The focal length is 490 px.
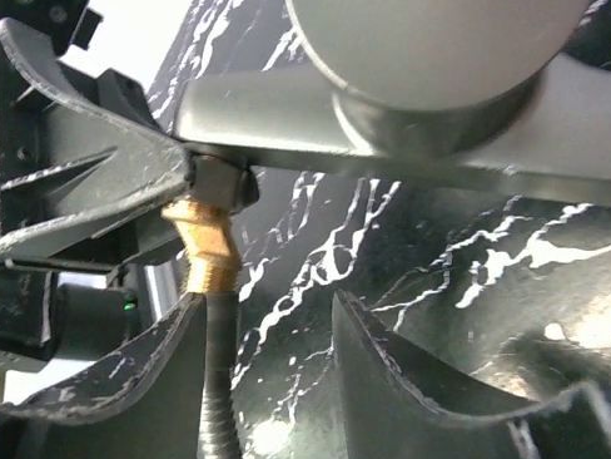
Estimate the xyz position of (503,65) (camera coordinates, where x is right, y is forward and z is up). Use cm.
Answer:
(3.3, 8.4, 2.7)

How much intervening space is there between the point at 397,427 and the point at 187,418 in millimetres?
60

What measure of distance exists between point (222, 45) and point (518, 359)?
1.153ft

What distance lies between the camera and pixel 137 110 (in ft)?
0.76

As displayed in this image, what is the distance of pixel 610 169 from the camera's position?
0.386 ft

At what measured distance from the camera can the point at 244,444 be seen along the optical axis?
270 millimetres

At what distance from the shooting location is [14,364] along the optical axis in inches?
13.35

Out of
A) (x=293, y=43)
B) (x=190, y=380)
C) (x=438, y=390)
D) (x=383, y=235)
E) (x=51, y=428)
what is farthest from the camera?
(x=293, y=43)

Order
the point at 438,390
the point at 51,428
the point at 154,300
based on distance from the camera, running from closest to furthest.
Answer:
1. the point at 51,428
2. the point at 438,390
3. the point at 154,300

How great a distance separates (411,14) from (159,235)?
0.481ft

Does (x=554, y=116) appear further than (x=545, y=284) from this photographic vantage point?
No

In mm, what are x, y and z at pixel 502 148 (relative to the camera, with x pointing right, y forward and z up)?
(49, 125, 20)

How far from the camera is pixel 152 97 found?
536 mm

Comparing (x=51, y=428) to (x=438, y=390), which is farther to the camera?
(x=438, y=390)

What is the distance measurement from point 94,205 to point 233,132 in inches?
2.27

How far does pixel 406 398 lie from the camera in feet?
0.23

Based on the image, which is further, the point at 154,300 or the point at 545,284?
the point at 154,300

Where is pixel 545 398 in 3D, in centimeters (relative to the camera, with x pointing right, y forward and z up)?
(7.6, 15.9, -5.3)

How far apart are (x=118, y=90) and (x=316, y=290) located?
0.456ft

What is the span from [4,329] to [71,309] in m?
0.06

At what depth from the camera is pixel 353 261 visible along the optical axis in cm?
23.7

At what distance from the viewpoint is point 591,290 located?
6.13 inches

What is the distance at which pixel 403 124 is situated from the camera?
10.8cm
